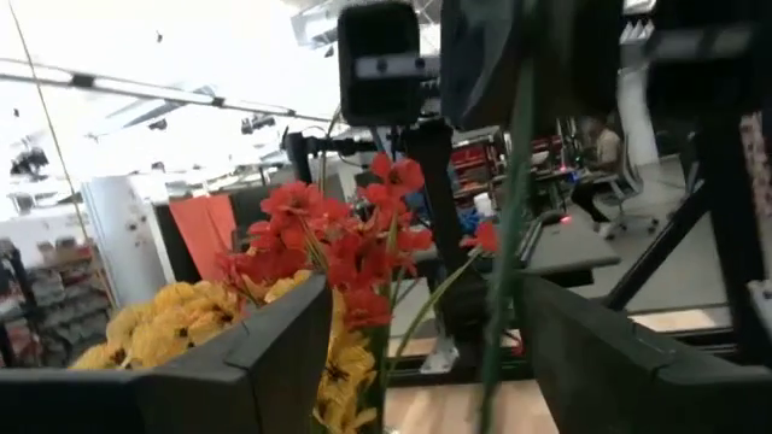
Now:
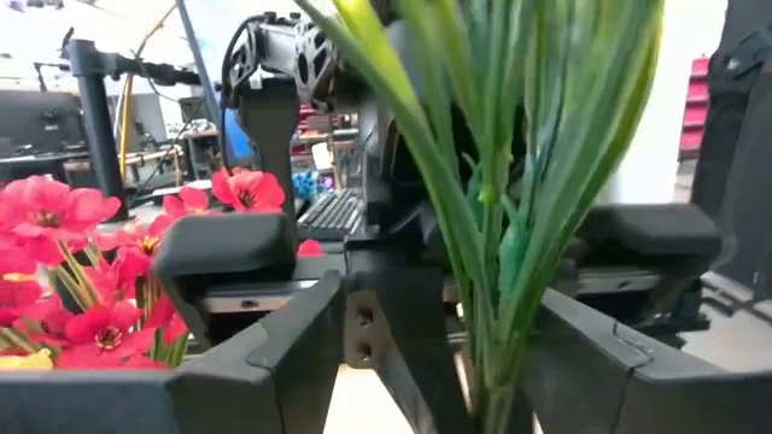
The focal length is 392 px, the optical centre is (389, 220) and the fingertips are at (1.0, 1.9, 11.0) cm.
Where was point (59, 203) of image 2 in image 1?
[301, 193]
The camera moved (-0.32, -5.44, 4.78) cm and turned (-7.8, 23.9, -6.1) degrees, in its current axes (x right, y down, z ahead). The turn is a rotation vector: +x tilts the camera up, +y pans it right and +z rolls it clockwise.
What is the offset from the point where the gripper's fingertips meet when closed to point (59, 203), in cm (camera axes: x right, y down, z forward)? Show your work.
Same point in image 1: (301, 193)
Lens distortion: small
With the camera's turn undone = (301, 193) rotated by (7.8, -23.9, 6.1) degrees = (101, 104)
Parallax in y = 104 − 203 = -99 px
Pixels from centre = 104 − 220 = -116 px
Depth = (focal length × move down − pixels from centre × move ahead) ÷ parallax = (392 × (-5.44) − (-116) × 4.78) ÷ (-99) = (-2132.48 − (-554.48)) ÷ (-99) = -1578 ÷ (-99) = 15.9 cm
Right of the camera ≈ -13.6 cm
Down from the camera ≈ -0.7 cm
From the fingertips = (right, down, depth) − fingertips = (-13.6, -0.7, 15.9) − (1.0, 1.9, 11.0) = (-14.6, -2.6, 4.9) cm
Between the fingers? no
